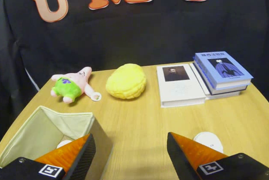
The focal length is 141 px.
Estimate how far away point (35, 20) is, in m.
0.73
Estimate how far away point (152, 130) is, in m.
0.40
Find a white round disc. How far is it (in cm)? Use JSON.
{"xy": [208, 140], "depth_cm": 28.5}
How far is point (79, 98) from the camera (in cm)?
60.5
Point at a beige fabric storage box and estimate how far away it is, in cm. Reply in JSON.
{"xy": [53, 128], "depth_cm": 36.7}
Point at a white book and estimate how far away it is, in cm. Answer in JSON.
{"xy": [178, 85], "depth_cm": 51.5}
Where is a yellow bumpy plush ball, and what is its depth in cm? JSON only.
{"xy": [126, 81], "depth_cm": 50.5}
